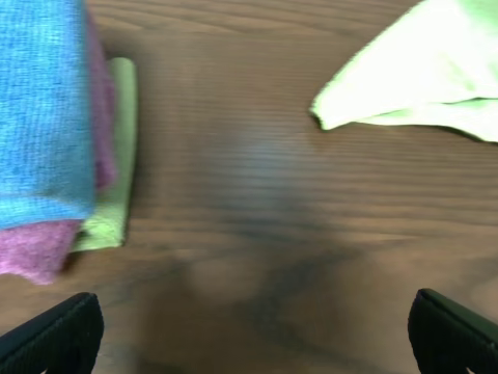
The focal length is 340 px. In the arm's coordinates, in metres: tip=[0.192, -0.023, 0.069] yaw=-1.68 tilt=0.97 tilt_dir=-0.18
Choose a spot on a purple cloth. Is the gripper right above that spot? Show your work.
Purple cloth: at (24, 250)
Going straight down, the gripper lands at: (229, 336)
Error right in the image: about -0.088 m
Error up in the image: about 0.027 m
Image right, in the arm's axes = (cos(yaw), sin(yaw)) = (cos(-1.68), sin(-1.68)) = (-0.109, -0.994)
Image up, in the arm's axes = (-sin(yaw), cos(yaw)) = (0.994, -0.109)
Move = error right * image right + error up * image up = -0.088 * (-0.109, -0.994) + 0.027 * (0.994, -0.109) = (0.036, 0.085) m
Goal = tip + move = (0.192, -0.023) + (0.036, 0.085) = (0.228, 0.062) m
Length of the move = sqrt(0.036^2 + 0.085^2) = 0.092 m
Lined up (within 0.02 m)? 0.092 >= 0.02, so no
